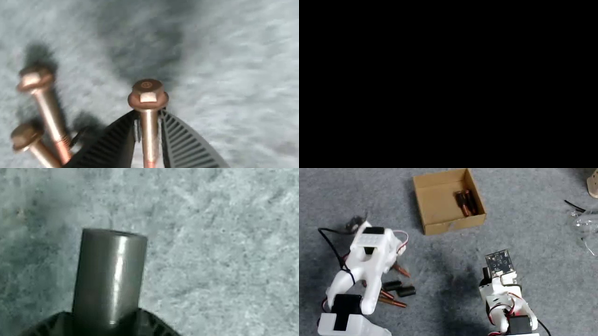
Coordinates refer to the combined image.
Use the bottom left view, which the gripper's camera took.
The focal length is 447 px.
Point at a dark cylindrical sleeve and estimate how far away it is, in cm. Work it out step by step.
Pixel: (113, 270)
Endpoints: (73, 292), (138, 301)
Apparent span = √((138 - 73)² + (301 - 292)²) = 66 px
Physical span ≈ 1.8 cm
Depth = focal length · physical span / apparent span = 447 · 1.8 / 66 = 12.2 cm
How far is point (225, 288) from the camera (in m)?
0.178
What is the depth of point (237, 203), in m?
0.191
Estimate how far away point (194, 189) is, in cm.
19.0
